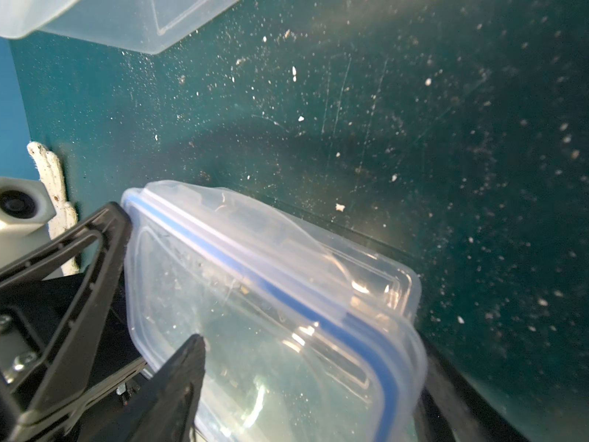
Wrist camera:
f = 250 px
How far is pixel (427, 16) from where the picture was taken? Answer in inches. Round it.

3 inches

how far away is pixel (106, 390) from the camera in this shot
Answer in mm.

143 millimetres

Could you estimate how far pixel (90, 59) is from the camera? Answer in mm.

225 millimetres

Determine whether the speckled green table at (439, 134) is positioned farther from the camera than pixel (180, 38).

no

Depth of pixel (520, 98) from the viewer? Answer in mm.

71 millimetres

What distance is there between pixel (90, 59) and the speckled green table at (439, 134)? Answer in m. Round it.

0.30 metres

